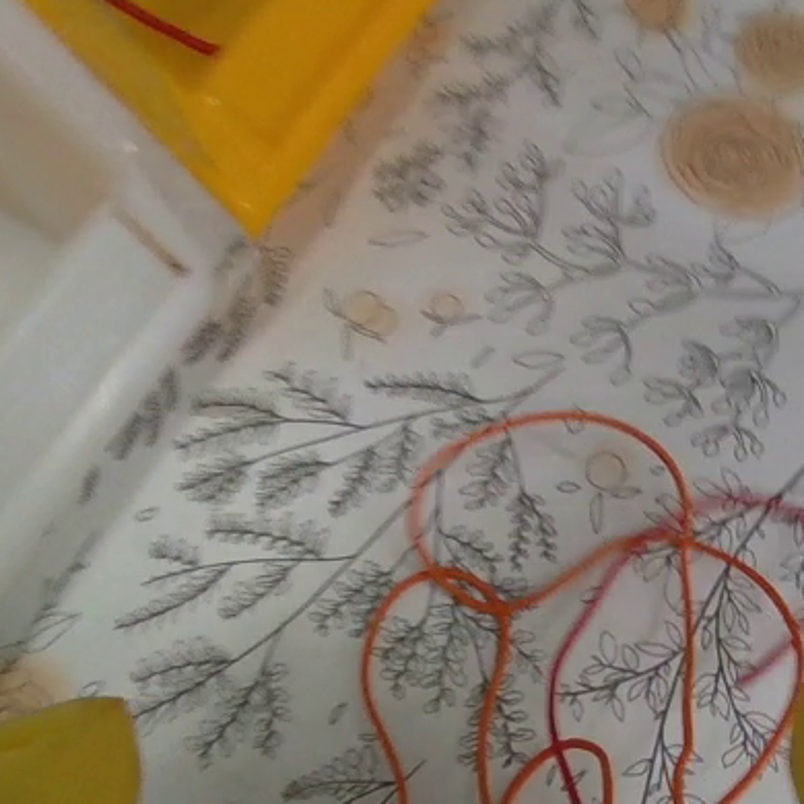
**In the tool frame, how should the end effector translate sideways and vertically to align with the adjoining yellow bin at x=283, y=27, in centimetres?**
Left by 4cm / up by 8cm

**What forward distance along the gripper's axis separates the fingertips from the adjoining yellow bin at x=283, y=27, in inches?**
Around 5in

